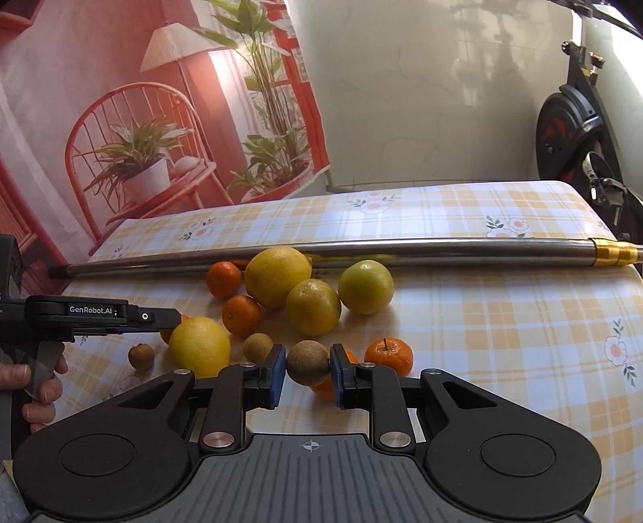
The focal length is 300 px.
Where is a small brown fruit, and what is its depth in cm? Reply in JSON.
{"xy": [306, 360], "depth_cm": 12.9}
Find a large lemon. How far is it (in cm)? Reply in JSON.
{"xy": [275, 269], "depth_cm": 26.5}
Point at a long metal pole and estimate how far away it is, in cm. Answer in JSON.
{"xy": [427, 251], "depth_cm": 26.6}
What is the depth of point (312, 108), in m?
1.025
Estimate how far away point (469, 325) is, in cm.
22.3
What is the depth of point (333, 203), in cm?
41.7
